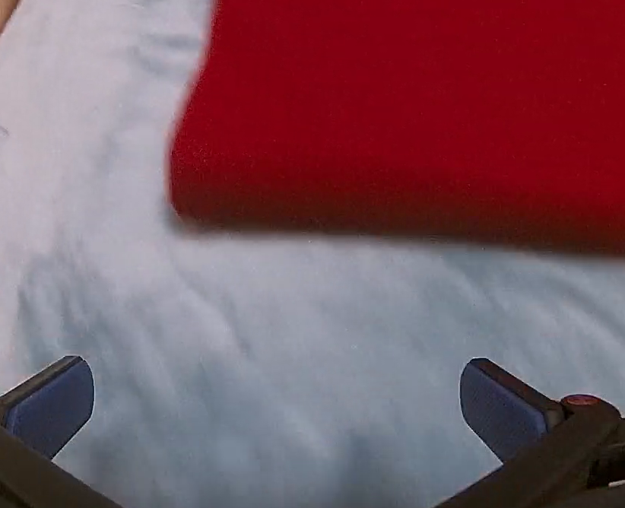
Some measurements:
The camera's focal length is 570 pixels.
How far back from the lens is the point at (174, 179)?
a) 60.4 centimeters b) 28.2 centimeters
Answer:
b
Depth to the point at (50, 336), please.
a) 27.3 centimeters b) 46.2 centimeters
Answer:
a
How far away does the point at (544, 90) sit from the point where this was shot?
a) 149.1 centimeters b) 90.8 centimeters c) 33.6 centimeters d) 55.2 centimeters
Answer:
c
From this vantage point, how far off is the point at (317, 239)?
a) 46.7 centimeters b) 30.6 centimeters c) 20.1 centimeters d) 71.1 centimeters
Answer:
b
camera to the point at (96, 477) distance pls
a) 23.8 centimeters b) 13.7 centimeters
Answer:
a
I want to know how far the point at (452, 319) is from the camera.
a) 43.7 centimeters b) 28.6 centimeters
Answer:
b
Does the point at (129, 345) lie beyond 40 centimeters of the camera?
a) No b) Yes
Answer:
a
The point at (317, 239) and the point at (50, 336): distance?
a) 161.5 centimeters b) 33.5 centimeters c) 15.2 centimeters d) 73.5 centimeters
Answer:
c
